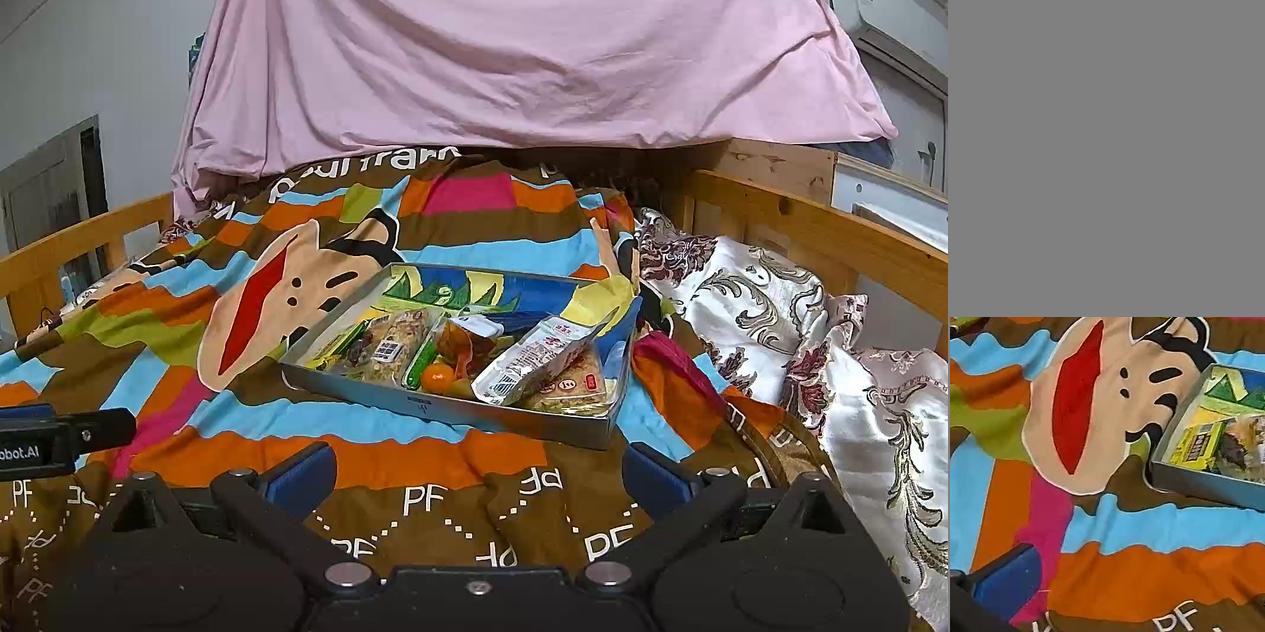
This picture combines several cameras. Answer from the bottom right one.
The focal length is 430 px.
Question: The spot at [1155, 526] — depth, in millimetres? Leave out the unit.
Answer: 366

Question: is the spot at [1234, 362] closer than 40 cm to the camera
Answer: no

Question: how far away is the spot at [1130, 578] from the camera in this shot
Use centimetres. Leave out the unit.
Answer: 29.9

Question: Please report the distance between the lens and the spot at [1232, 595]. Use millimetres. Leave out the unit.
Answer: 293

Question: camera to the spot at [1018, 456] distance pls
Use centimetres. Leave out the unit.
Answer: 41.9

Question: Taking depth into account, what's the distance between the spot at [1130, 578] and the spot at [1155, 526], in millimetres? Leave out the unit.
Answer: 77

